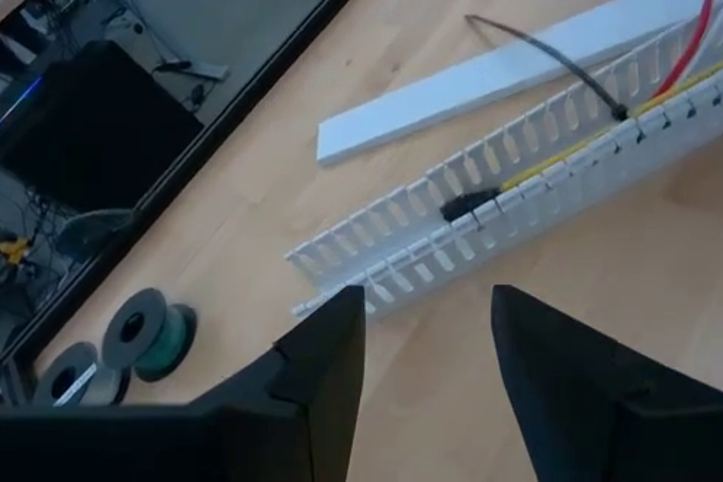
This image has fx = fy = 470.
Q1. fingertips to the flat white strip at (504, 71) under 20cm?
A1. nope

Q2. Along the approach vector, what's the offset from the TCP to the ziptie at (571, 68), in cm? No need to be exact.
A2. roughly 27cm

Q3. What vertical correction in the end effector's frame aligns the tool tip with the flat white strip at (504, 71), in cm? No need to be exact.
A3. 4cm up

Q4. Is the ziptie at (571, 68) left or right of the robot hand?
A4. right

